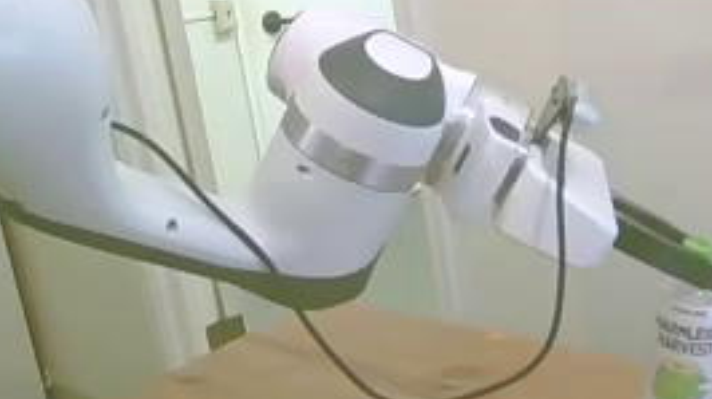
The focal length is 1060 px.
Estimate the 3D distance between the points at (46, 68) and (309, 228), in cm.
20.3
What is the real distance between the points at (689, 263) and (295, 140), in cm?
29.6
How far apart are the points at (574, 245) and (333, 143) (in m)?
0.167
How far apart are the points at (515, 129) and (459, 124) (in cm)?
4.0
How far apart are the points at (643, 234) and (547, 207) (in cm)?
10.4
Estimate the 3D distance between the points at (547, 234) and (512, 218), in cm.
2.5
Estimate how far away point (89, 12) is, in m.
0.522
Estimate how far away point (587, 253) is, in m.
0.677
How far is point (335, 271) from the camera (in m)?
0.669
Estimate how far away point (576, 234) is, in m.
0.674
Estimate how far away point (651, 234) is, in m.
0.745
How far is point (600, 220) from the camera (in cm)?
67.5
